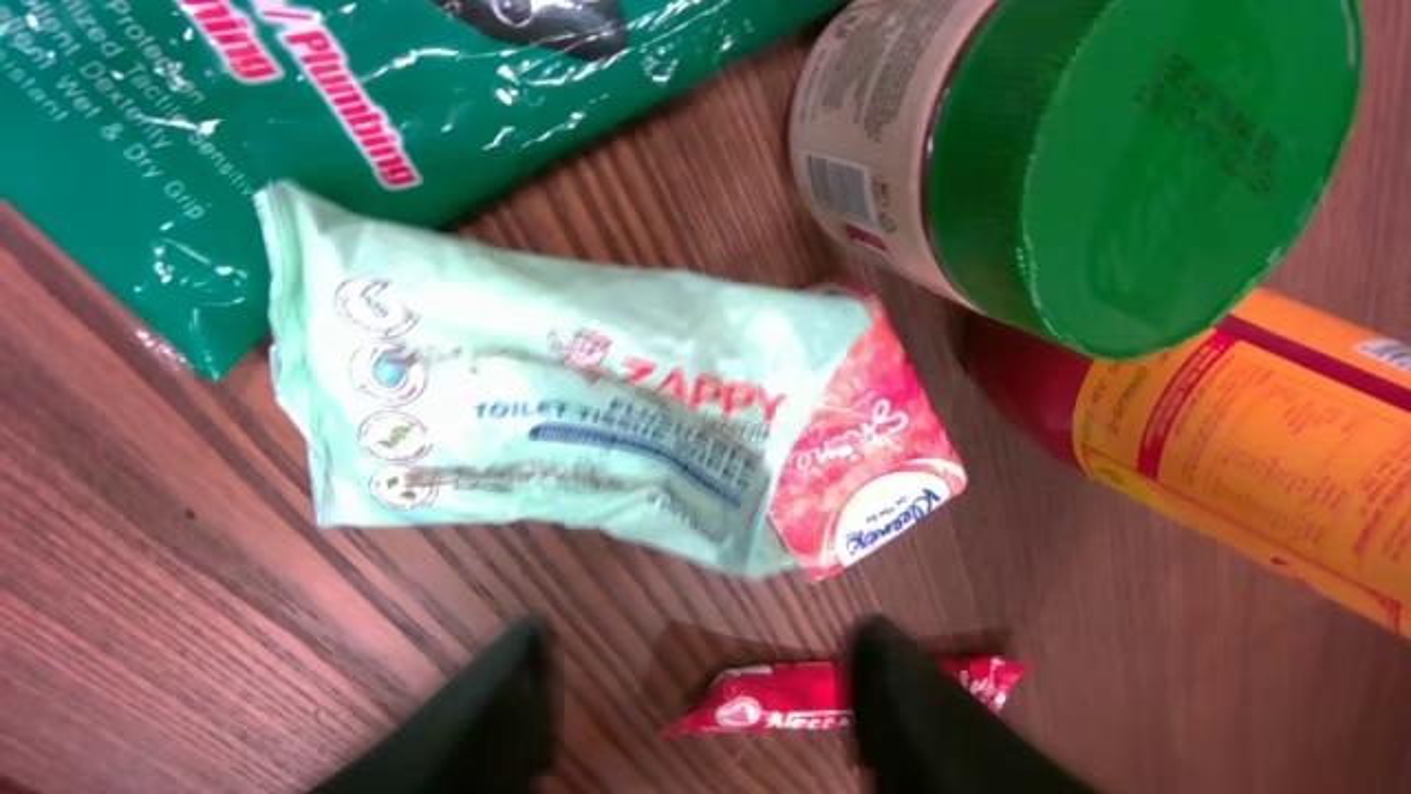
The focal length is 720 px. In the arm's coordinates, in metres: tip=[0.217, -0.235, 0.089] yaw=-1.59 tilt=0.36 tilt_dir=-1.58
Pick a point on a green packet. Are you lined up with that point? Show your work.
Green packet: pixel (516, 387)
Going straight down, the gripper lands at: (593, 429)
Error right in the picture: about -0.014 m
Error up in the picture: about 0.012 m
Picture right, in the arm's axes = (cos(yaw), sin(yaw)) = (cos(-1.59), sin(-1.59)) = (-0.019, -1.000)
Picture up, in the arm's axes = (-sin(yaw), cos(yaw)) = (1.000, -0.019)
Move = error right * picture right + error up * picture up = -0.014 * (-0.019, -1.000) + 0.012 * (1.000, -0.019) = (0.012, 0.014) m
New position = tip + move = (0.217, -0.235) + (0.012, 0.014) = (0.229, -0.221) m
Distance to move = sqrt(0.012^2 + 0.014^2) = 0.018 m
Lined up (within 0.02 m)? 0.018 < 0.02, so yes
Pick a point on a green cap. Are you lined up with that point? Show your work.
Green cap: pixel (1143, 122)
Going straight down, the gripper lands at: (593, 429)
Error right in the picture: about 0.075 m
Error up in the picture: about 0.063 m
Picture right, in the arm's axes = (cos(yaw), sin(yaw)) = (cos(-1.59), sin(-1.59)) = (-0.019, -1.000)
Picture up, in the arm's axes = (-sin(yaw), cos(yaw)) = (1.000, -0.019)
Move = error right * picture right + error up * picture up = 0.075 * (-0.019, -1.000) + 0.063 * (1.000, -0.019) = (0.062, -0.076) m
New position = tip + move = (0.217, -0.235) + (0.062, -0.076) = (0.279, -0.311) m
Distance to move = sqrt(0.062^2 + (-0.076)^2) = 0.098 m
Lined up (within 0.02 m)? 0.098 >= 0.02, so no
